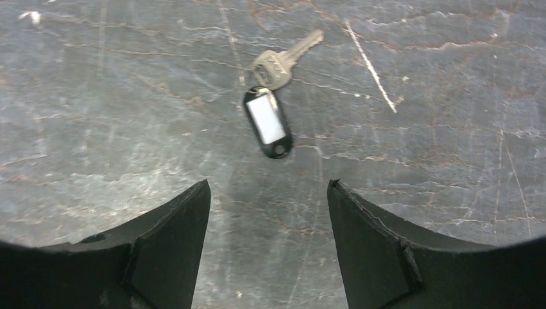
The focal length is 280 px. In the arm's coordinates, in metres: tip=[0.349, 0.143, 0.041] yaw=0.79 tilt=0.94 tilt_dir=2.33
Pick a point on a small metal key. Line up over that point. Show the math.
Small metal key: at (273, 61)
Where the gripper would land: (266, 183)
Gap right in the picture: about 0.005 m
Gap up in the picture: about 0.079 m
Picture right, in the arm's axes = (cos(yaw), sin(yaw)) = (cos(0.79), sin(0.79)) = (0.704, 0.710)
Picture up, in the arm's axes = (-sin(yaw), cos(yaw)) = (-0.710, 0.704)
Move = gap right * picture right + gap up * picture up = 0.005 * (0.704, 0.710) + 0.079 * (-0.710, 0.704) = (-0.053, 0.059) m
Goal = tip + move = (0.349, 0.143) + (-0.053, 0.059) = (0.296, 0.202) m
Distance to move = sqrt((-0.053)^2 + 0.059^2) = 0.079 m
Lined up to begin with (within 0.02 m)? 0.079 >= 0.02, so no
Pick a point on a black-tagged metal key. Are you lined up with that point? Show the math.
Black-tagged metal key: at (266, 116)
Where the gripper would land: (266, 183)
Gap right in the picture: about -0.001 m
Gap up in the picture: about 0.043 m
Picture right, in the arm's axes = (cos(yaw), sin(yaw)) = (cos(0.79), sin(0.79)) = (0.704, 0.710)
Picture up, in the arm's axes = (-sin(yaw), cos(yaw)) = (-0.710, 0.704)
Move = gap right * picture right + gap up * picture up = -0.001 * (0.704, 0.710) + 0.043 * (-0.710, 0.704) = (-0.031, 0.030) m
Goal = tip + move = (0.349, 0.143) + (-0.031, 0.030) = (0.318, 0.173) m
Distance to move = sqrt((-0.031)^2 + 0.030^2) = 0.043 m
Lined up (within 0.02 m)? 0.043 >= 0.02, so no
